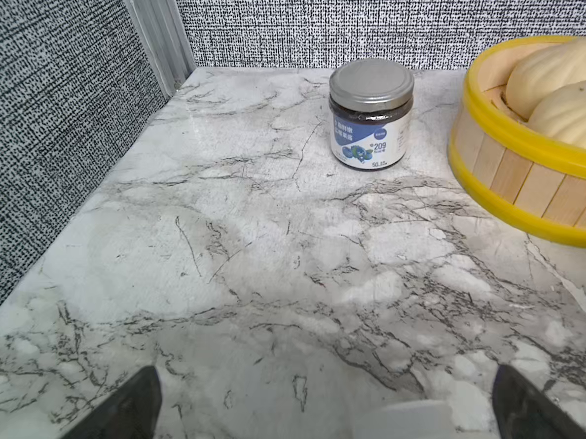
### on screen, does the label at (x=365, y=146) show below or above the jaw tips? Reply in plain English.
The label at (x=365, y=146) appears above the jaw tips in the picture.

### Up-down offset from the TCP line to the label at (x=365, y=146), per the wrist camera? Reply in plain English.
In the eye-in-hand camera, the up/down gap between the gripper's aim and the label at (x=365, y=146) is 0.4 centimetres up.

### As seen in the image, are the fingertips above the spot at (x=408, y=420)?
Yes.

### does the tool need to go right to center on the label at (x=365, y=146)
Yes.

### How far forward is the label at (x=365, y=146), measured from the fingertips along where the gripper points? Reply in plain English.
Projected onto the approach axis, the distance from the fingertips to the label at (x=365, y=146) comes to 18.1 centimetres.

